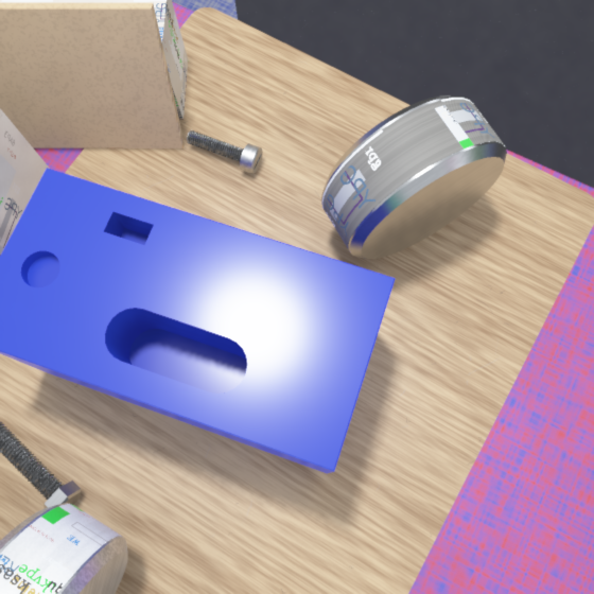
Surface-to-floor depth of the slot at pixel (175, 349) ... 34 mm
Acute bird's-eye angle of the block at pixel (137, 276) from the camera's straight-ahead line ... 68 deg
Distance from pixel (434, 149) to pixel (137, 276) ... 130 mm
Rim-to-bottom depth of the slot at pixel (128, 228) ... 17 mm
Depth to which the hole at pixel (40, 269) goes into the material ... 6 mm
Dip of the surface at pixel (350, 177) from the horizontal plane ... 52 deg
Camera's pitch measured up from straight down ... 17 deg
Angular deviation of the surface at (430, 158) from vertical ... 84 deg
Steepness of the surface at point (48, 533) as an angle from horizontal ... 57 deg
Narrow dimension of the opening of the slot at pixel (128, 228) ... 10 mm
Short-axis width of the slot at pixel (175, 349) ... 22 mm
